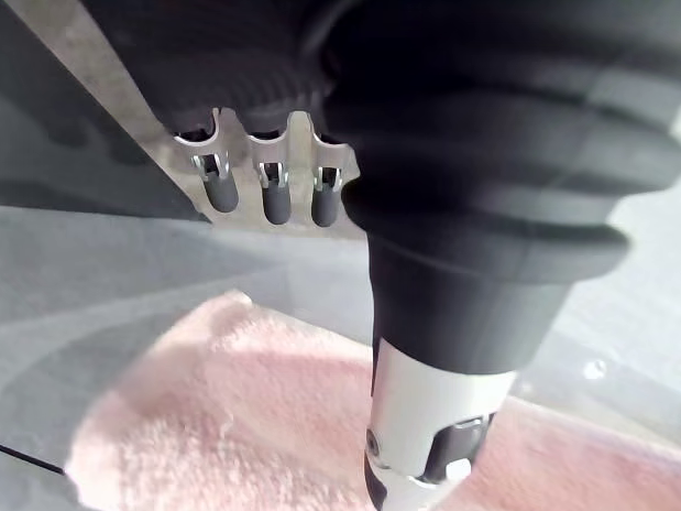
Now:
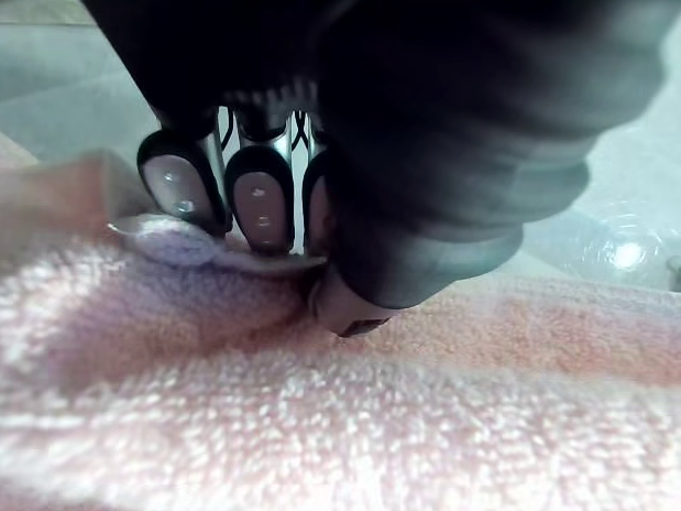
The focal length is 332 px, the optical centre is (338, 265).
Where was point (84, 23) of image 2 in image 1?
[306, 246]
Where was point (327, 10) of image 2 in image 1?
on the gripper
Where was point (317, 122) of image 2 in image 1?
on the gripper
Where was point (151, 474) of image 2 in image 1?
out of view
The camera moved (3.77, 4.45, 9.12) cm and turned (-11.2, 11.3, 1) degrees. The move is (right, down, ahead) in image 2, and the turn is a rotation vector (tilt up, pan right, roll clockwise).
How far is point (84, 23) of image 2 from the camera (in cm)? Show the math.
Match in image 1: (306, 246)
Lens distortion: small
With the camera's turn undone = (306, 246) rotated by (11.2, -11.3, -1) degrees = (234, 178)
Shift in y = 178 - 23 = 155 px
Pixels from centre = 178 - 265 = -87 px
Depth = (focal length × move down - pixels from centre × move ahead) / shift = (332 × 4.45 - (-87) × 9.12) / 155 = (1477.4 - (-793.44)) / 155 = 2270.84 / 155 = 14.7 cm
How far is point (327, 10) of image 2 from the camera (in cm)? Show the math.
Match in image 1: it moves with the camera, so can't triangulate
Depth by eye ≈ 5.0 cm
